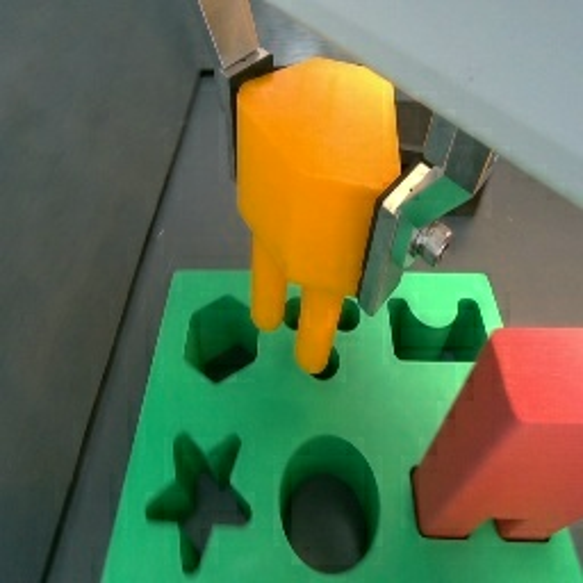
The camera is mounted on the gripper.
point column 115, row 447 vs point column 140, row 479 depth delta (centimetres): 6.0
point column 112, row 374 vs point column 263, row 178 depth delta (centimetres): 15.2
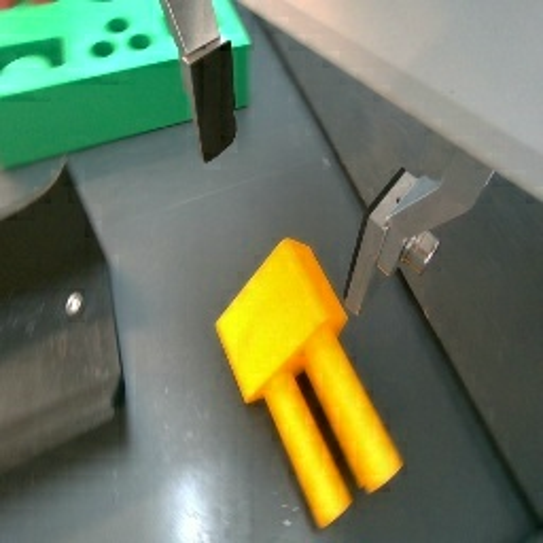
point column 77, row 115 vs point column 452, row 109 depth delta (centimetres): 21.4
